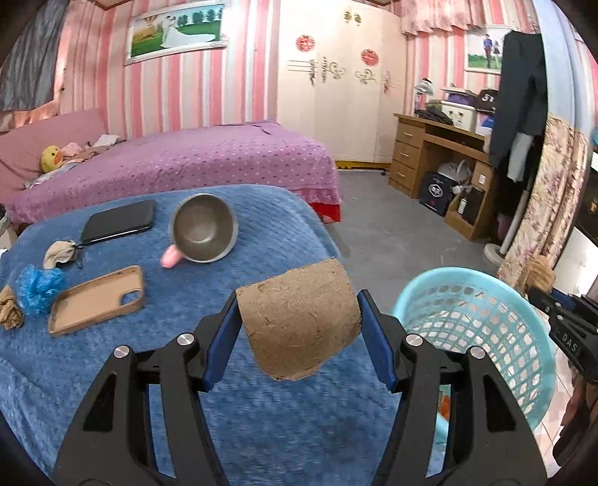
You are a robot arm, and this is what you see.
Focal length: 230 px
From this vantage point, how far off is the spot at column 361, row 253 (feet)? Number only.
3.8
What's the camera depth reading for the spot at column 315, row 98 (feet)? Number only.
6.8
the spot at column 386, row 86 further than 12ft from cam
No
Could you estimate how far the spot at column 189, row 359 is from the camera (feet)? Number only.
0.2
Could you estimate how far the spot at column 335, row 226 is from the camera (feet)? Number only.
4.6
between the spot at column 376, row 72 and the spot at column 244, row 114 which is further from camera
spot at column 244, row 114
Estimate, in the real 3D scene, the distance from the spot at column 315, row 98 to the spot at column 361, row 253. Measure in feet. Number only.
5.8
